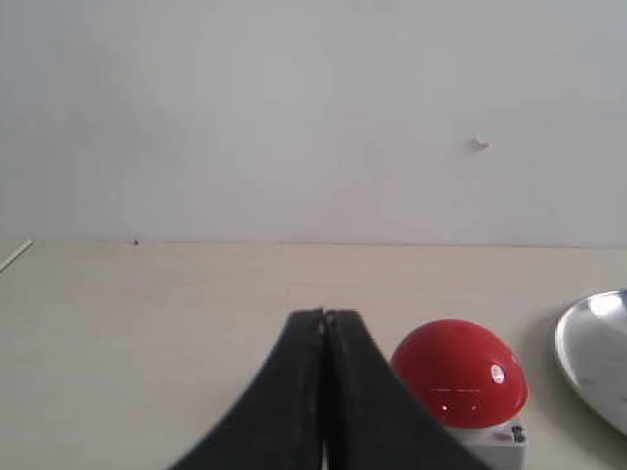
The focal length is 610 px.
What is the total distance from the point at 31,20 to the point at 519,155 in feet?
1.745

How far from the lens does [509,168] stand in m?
0.671

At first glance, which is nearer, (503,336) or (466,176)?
(503,336)

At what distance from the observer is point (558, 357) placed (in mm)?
497

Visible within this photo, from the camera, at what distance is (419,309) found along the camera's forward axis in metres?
0.589

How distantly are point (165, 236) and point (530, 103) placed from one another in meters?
0.438

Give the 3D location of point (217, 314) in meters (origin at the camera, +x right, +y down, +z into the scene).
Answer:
(-0.090, 0.075, 0.585)

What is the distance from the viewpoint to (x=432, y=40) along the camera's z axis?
23.98 inches

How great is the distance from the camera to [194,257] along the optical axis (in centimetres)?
69.5

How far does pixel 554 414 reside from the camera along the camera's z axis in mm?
454

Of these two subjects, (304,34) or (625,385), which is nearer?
(625,385)

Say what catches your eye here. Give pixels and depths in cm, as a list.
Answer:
- red button (461, 372): 40.2 cm

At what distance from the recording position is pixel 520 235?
2.327ft

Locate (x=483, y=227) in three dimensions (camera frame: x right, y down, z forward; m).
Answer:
(0.197, -0.009, 0.707)

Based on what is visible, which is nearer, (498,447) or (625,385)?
(498,447)

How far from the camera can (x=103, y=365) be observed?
515 mm

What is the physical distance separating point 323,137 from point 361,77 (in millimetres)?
78

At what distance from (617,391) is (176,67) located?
50.2cm
